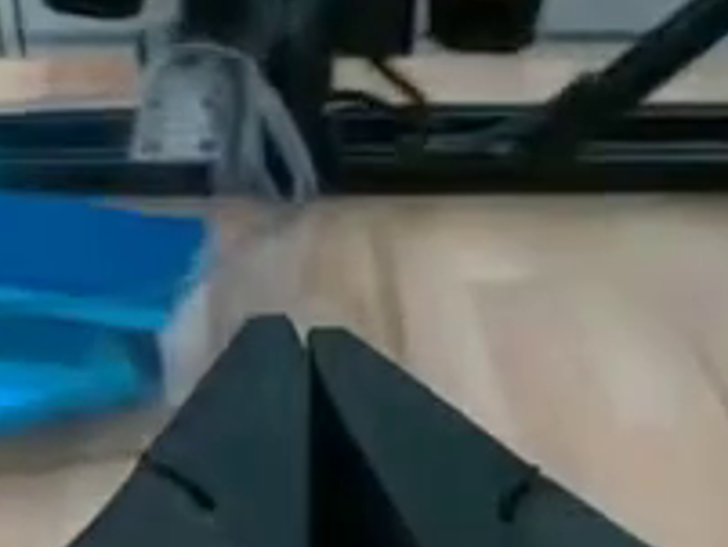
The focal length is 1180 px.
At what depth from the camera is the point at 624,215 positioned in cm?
72.2

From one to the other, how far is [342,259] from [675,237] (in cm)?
19.3

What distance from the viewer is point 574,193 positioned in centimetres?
73.7

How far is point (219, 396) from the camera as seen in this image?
8.7 centimetres

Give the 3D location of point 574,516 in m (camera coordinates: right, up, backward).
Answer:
(0.012, -0.014, -0.073)

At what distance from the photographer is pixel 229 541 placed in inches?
2.62

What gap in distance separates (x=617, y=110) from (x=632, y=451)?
0.238 m

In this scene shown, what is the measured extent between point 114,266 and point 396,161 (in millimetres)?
244

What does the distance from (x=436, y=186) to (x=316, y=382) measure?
0.634 meters

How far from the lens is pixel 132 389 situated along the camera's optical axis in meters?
0.522

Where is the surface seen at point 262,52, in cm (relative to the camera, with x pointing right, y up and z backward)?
(-3.7, 7.9, -41.6)

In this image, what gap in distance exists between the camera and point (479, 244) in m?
0.690

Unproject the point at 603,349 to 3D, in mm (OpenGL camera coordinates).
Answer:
(117, -37, -615)

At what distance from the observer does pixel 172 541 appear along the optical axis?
2.60 inches

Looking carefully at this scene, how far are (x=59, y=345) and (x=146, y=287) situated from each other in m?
0.047

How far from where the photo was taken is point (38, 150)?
2.283 ft

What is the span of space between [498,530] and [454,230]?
63.3 centimetres

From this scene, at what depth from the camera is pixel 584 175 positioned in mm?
725
